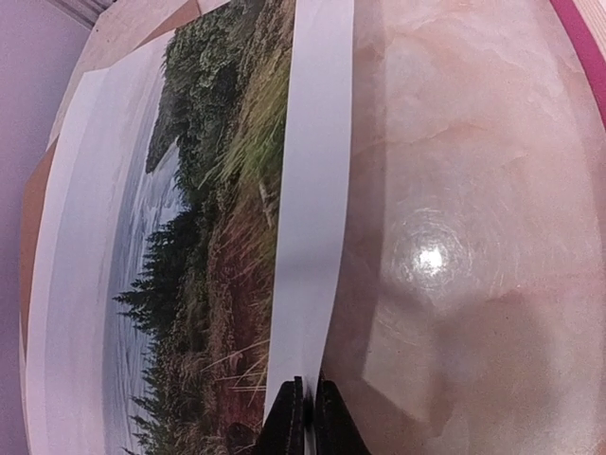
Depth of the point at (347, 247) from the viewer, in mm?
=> 123
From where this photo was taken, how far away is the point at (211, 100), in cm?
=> 16.9
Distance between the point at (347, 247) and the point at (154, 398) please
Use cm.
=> 12.0
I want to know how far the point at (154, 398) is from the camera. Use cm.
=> 14.0
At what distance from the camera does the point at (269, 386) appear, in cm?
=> 10.9
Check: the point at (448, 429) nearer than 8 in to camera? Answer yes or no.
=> Yes
